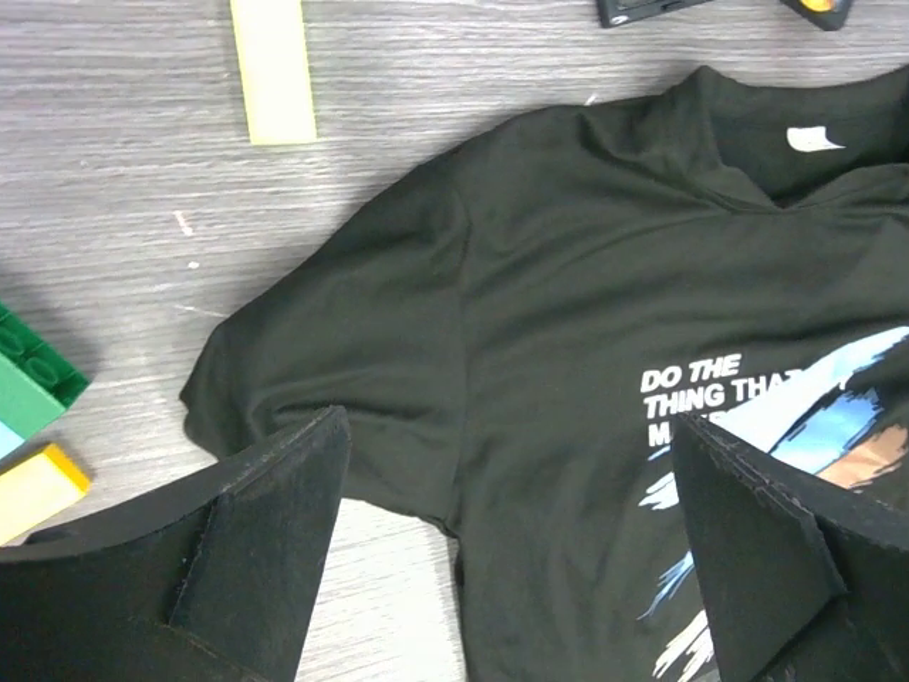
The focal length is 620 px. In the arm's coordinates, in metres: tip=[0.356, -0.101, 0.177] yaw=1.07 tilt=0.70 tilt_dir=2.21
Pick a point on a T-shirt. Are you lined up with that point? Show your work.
T-shirt: pixel (808, 263)
Going straight down, the gripper lands at: (406, 310)
Error right in the image ≈ 0.244 m
Error up in the image ≈ 0.010 m
Image right, in the arm's axes = (cos(yaw), sin(yaw)) = (cos(1.07), sin(1.07)) = (0.480, 0.877)
Image up, in the arm's axes = (-sin(yaw), cos(yaw)) = (-0.877, 0.480)
Move = error right × image right + error up × image up = 0.244 × (0.480, 0.877) + 0.010 × (-0.877, 0.480) = (0.108, 0.219) m
Target = tip + move = (0.356, -0.101) + (0.108, 0.219) = (0.464, 0.118) m
Length of the move = √(0.108² + 0.219²) = 0.244 m
Lined up (within 0.02 m)? 0.244 ≥ 0.02, so no
